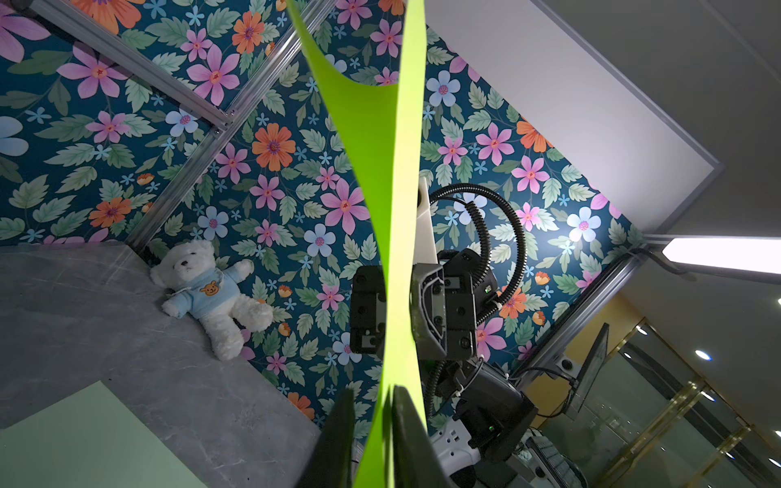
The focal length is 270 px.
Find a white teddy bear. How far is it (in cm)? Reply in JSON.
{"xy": [207, 295], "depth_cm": 68.7}
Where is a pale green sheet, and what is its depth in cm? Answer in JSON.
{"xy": [82, 444], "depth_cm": 37.7}
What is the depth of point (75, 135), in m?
0.480
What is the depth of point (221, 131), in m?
0.726
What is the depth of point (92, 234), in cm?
64.8
